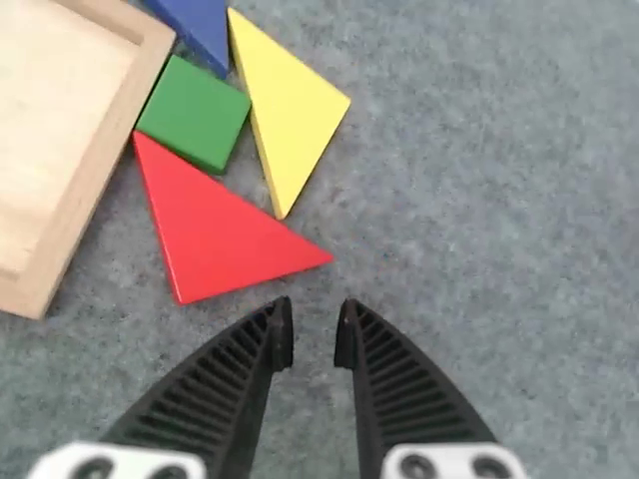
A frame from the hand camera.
Estimate the distance from the camera to the spot at column 502, row 81. Around 0.30 m
Which one is more distant from the lens: the spot at column 355, row 183 or the spot at column 189, row 389? The spot at column 355, row 183
How far from the camera would you say the spot at column 154, row 104 is? Around 0.18 m
What is the Euclidean distance between the spot at column 355, row 183 and the spot at column 502, row 81? Around 0.15 m
What's the z-distance of the spot at column 301, row 381 from the camera? Around 0.19 m
Camera distance of the spot at column 306, row 161? Around 0.21 m
